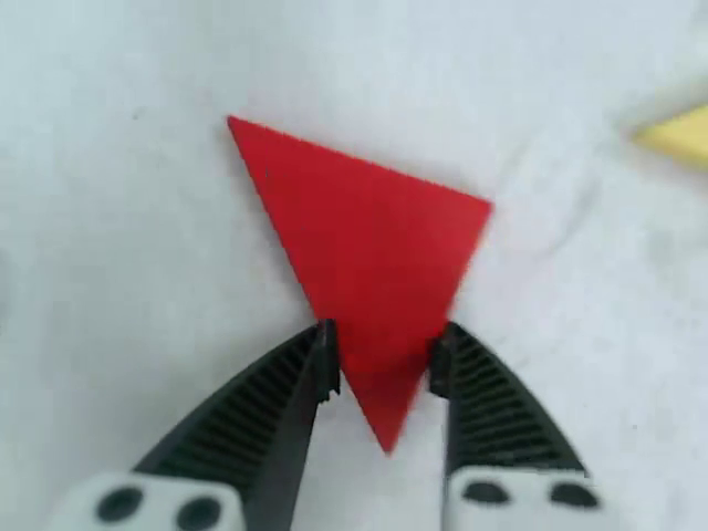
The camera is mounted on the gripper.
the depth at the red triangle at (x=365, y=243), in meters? About 0.134 m.
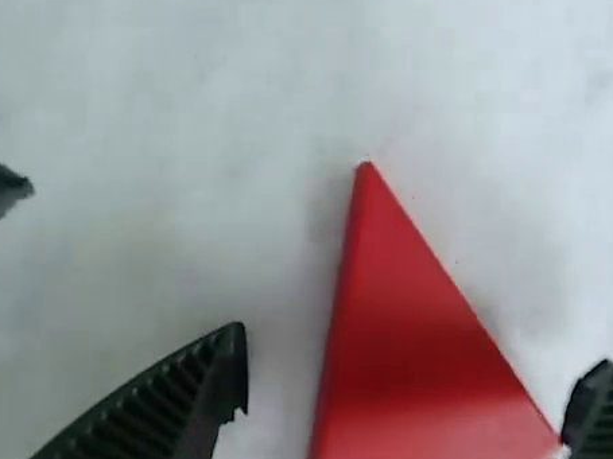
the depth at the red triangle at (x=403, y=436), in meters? About 0.142 m.
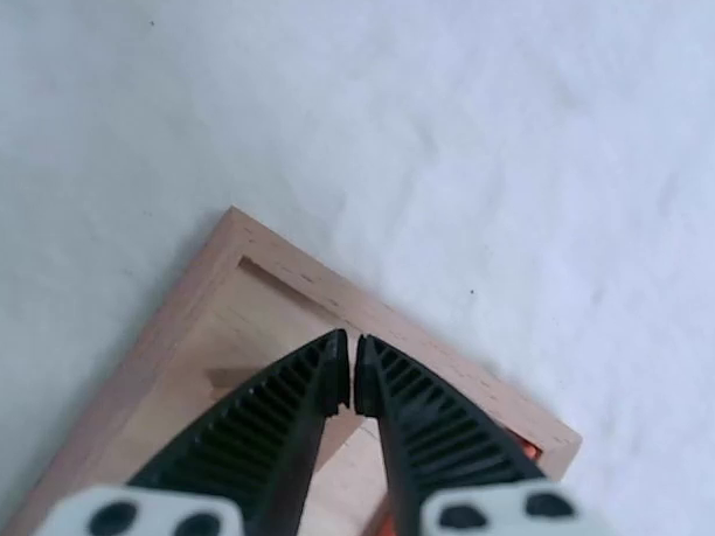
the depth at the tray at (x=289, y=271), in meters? About 0.138 m.
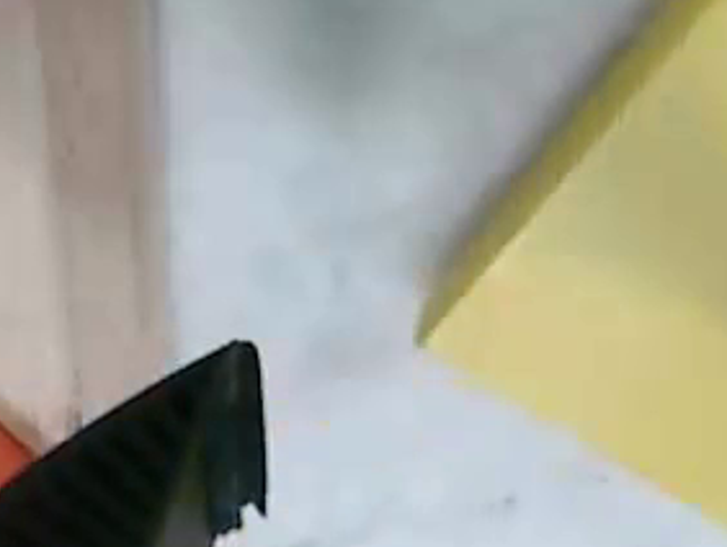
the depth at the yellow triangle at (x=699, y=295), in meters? About 0.141 m.
